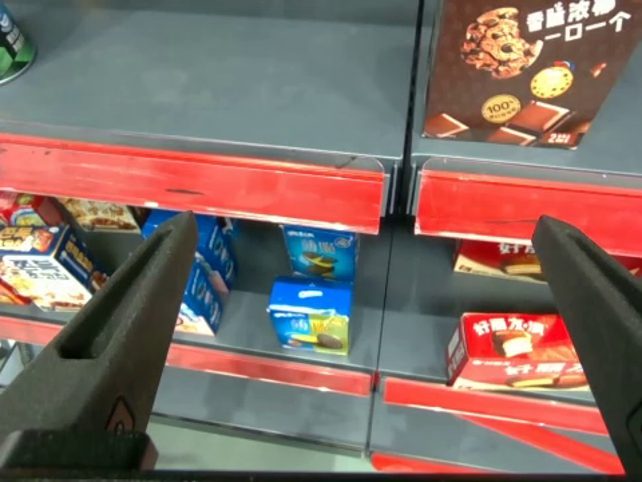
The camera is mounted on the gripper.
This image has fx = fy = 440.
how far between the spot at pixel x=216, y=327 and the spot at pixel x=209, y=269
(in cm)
~9.8 centimeters
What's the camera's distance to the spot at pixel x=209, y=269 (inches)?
~23.2 inches
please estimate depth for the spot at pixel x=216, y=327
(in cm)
~63.6 centimeters
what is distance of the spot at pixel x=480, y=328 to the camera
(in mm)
~511 millimeters
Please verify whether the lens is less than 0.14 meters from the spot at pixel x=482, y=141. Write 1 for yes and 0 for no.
0
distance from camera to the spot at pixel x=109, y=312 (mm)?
~88 millimeters
